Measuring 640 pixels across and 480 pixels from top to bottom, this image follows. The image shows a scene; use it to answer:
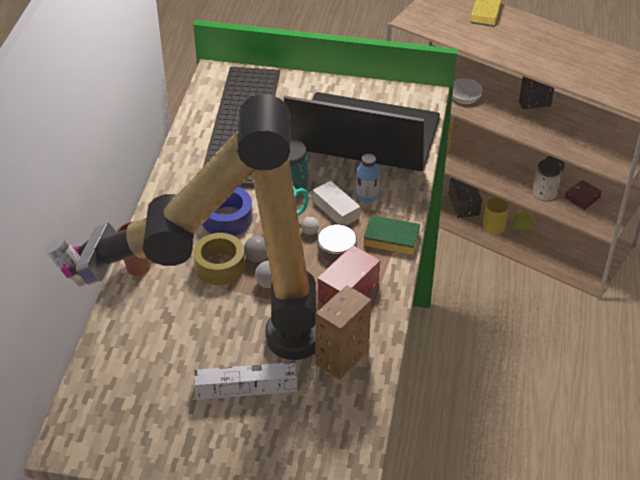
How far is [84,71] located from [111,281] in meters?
0.451

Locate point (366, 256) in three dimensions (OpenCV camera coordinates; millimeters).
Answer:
(96, 34, 2393)

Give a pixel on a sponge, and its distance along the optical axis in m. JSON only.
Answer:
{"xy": [391, 234], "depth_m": 2.495}

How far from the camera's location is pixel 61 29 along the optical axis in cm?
230.3

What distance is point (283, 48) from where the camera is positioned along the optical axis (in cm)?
291.4

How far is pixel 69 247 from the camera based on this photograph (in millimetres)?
2132

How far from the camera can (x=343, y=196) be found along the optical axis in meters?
2.569

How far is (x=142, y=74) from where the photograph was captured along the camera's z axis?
287.6 centimetres

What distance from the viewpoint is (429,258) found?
3344 mm

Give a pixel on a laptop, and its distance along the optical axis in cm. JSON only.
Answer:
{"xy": [363, 129], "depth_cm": 258.8}

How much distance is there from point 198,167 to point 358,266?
53.0 centimetres

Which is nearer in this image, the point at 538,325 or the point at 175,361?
the point at 175,361

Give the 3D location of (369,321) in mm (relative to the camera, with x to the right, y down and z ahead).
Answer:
(96, 157, 2235)

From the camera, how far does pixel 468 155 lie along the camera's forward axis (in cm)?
362.5

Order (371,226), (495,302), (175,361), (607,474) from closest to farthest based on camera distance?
(175,361) → (371,226) → (607,474) → (495,302)

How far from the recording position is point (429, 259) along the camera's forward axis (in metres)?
3.347

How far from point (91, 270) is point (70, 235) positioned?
0.466 meters

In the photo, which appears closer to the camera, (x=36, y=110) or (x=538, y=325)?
(x=36, y=110)

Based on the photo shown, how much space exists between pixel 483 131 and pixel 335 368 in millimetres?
1662
